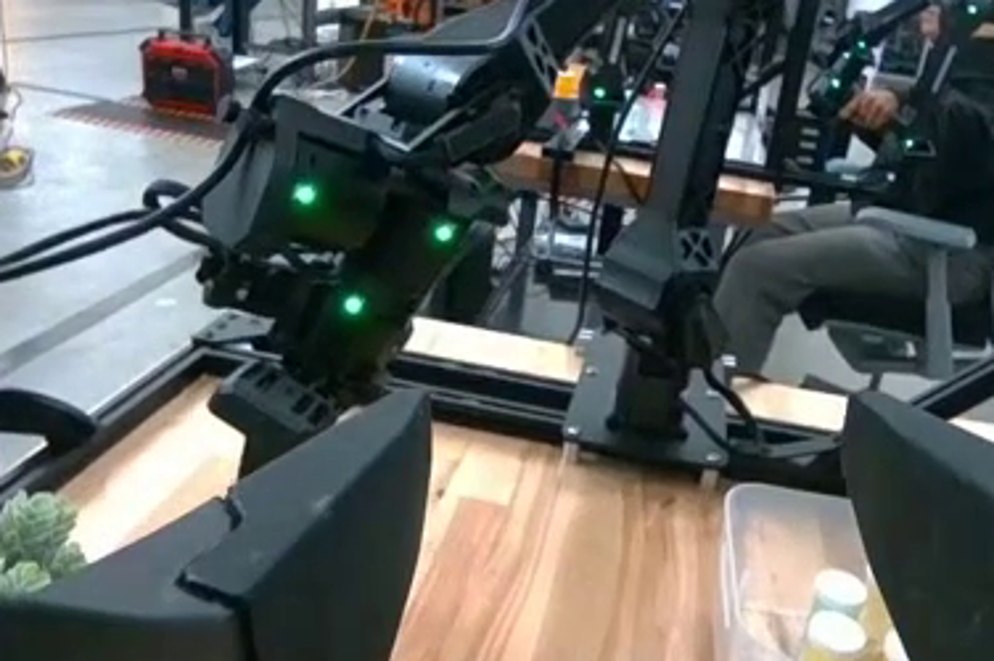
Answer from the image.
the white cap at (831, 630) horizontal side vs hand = right
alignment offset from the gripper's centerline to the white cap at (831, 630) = 114 millimeters to the right and 248 millimeters down
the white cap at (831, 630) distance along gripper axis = 241 millimeters
